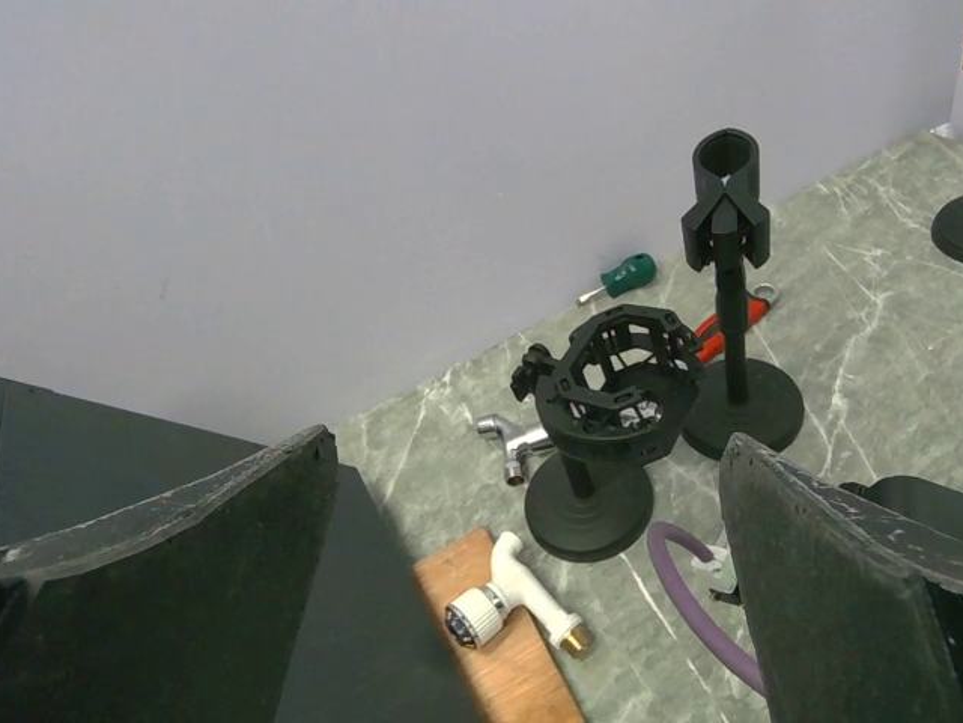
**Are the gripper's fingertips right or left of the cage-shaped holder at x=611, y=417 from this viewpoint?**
left

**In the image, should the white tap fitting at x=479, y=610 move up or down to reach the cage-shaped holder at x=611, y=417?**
up

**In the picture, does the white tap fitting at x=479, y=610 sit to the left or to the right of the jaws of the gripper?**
left

